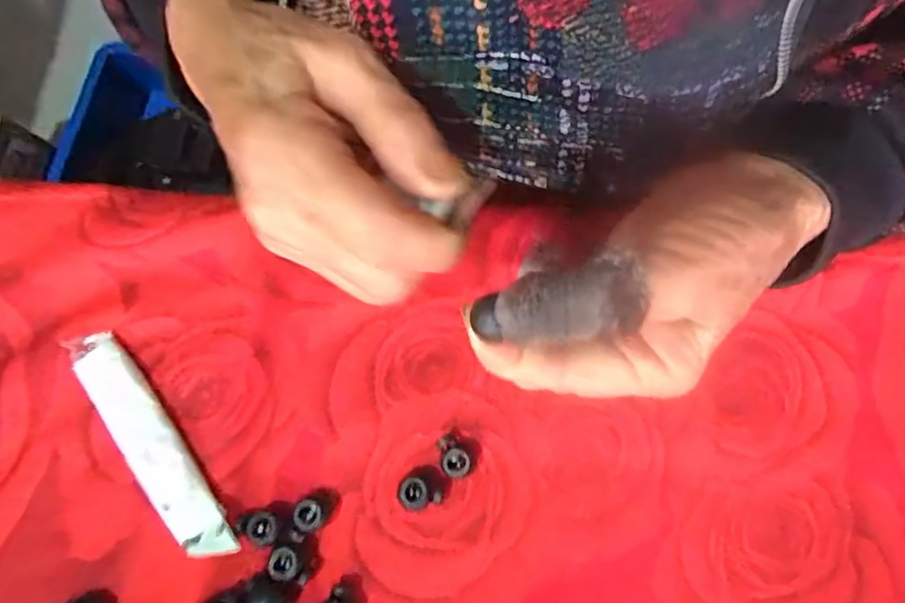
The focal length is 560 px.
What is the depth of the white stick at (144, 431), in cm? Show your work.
Opposite edges: (87, 337), (216, 557)
Actual size ≈ 10.7 cm
Size in the image = sqrt((216 - 87)^2 + (557 - 337)^2) = 255 px
Depth = focal length * actual size / size in the image = 560 * 10.7 / 255 = 23.5 cm
